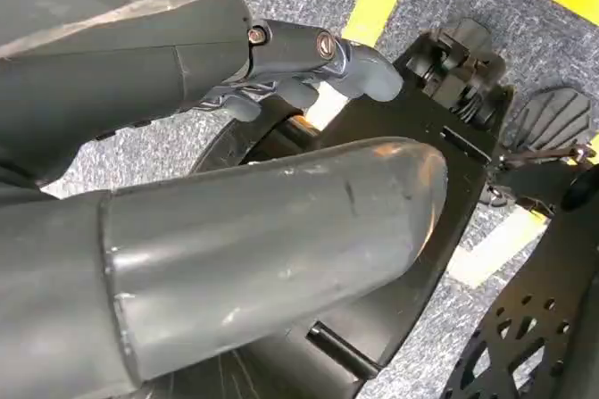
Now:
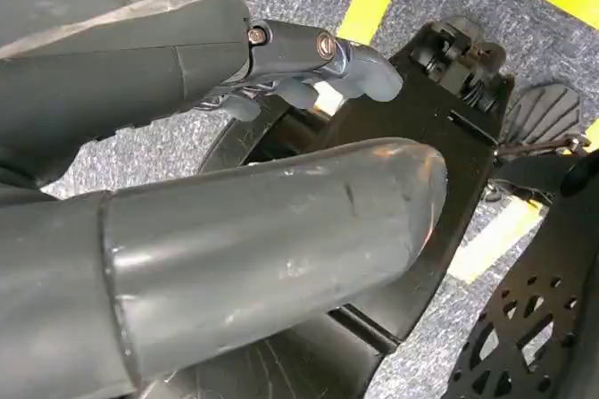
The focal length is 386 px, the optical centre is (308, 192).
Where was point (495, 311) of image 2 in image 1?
[489, 329]
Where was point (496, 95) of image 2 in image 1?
[495, 107]
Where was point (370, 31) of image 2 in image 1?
[375, 33]
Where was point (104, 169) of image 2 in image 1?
[113, 166]
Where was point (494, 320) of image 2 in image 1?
[487, 339]
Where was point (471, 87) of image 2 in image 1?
[468, 100]
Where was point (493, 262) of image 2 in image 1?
[498, 268]
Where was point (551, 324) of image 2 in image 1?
[542, 348]
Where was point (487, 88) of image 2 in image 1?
[486, 100]
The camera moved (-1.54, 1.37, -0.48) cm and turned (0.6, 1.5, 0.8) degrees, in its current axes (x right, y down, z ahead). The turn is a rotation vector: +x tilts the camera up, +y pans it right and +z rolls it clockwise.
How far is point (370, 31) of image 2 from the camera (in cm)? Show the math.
Match in image 1: (375, 33)
Lens distortion: small
Without the rotation = (375, 33) rotated by (-0.6, -1.5, -0.8) degrees = (362, 38)
Shift in x = 362 − 370 = -8 px, too small to triangulate
Depth ≈ 77.0 cm
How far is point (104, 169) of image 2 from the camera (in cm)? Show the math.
Match in image 1: (113, 166)
Lens distortion: small
Without the rotation = (113, 166) rotated by (-0.6, -1.5, -0.8) degrees = (100, 173)
Shift in x = 100 − 104 = -4 px, too small to triangulate
Depth ≈ 131.3 cm
